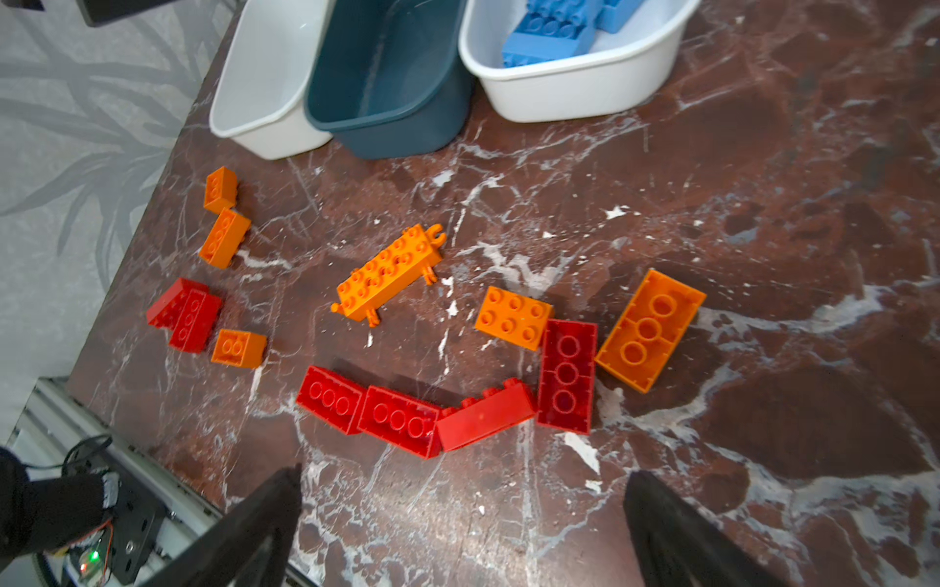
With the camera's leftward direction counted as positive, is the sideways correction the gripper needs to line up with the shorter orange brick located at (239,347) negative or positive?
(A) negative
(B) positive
B

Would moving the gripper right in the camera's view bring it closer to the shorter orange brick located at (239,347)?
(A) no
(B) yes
A

